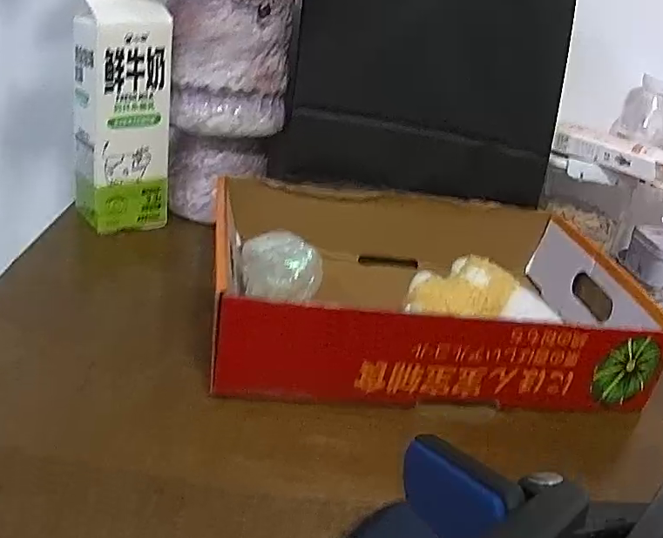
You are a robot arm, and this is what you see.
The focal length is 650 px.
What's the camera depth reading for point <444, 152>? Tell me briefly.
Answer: 602 millimeters, roughly.
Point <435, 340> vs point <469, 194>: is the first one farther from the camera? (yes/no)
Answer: No
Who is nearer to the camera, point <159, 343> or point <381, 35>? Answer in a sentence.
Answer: Point <159, 343> is nearer the lens.
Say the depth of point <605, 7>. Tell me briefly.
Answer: Approximately 647 millimeters.
